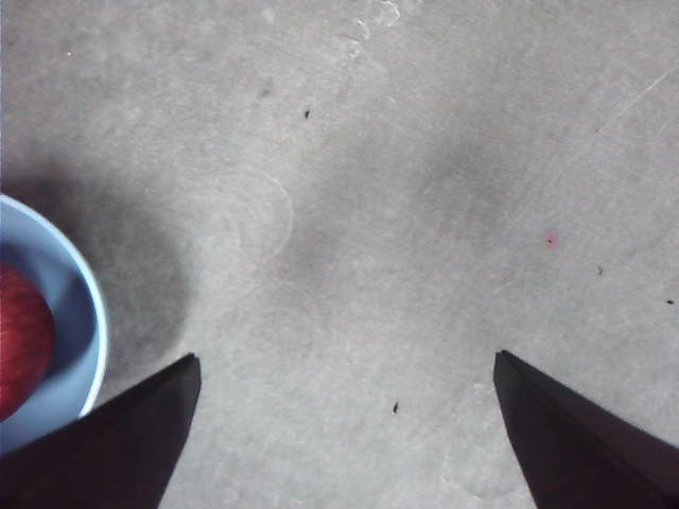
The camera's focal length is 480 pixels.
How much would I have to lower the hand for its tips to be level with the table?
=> Roughly 13.1cm
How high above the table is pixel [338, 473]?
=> Roughly 0.0cm
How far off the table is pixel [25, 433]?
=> Roughly 2.3cm
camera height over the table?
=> Roughly 25.3cm
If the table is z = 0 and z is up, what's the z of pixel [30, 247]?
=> Roughly 1.6cm
